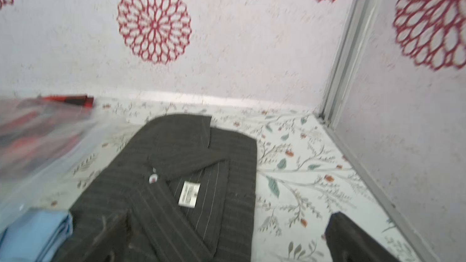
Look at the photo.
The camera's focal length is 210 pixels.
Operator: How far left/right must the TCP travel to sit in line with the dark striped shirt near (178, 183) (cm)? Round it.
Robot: Left 7 centimetres
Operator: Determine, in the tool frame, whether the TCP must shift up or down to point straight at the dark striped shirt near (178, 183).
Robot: Down
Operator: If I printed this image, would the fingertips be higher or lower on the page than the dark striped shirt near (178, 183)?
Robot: Lower
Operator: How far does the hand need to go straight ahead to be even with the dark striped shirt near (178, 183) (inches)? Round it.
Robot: 6 inches
